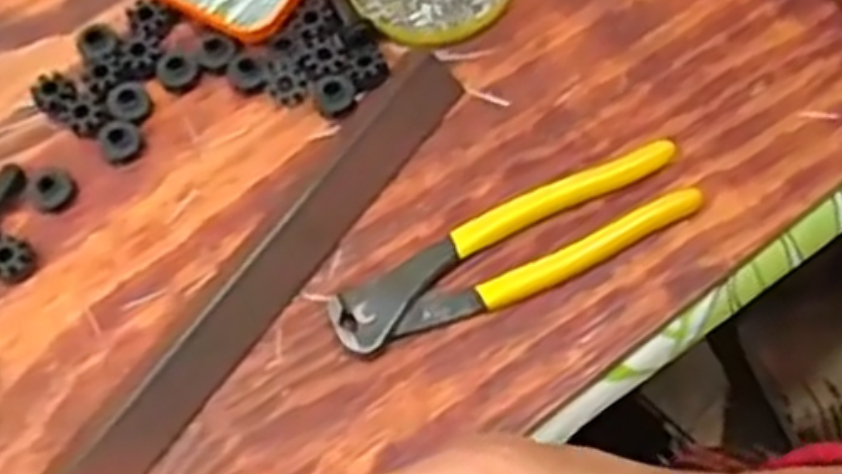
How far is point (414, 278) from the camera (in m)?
0.48
